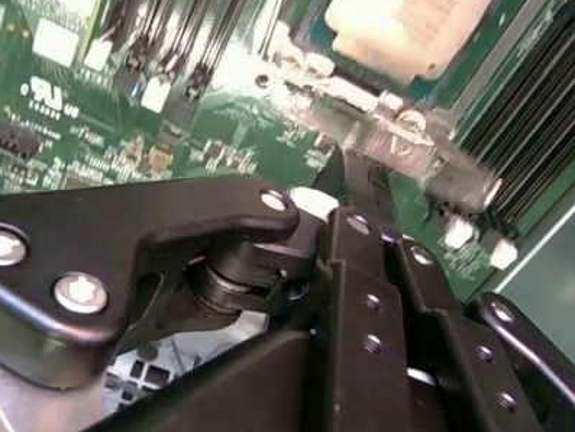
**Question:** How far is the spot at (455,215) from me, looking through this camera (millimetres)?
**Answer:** 206 millimetres

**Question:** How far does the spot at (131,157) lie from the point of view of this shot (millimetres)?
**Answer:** 215 millimetres

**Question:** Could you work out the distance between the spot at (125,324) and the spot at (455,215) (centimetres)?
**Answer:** 15.7 centimetres

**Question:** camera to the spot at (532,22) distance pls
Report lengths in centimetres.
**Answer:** 17.8 centimetres

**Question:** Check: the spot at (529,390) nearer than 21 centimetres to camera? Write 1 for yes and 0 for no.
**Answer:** 1

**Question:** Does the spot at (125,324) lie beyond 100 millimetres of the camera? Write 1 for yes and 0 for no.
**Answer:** 0

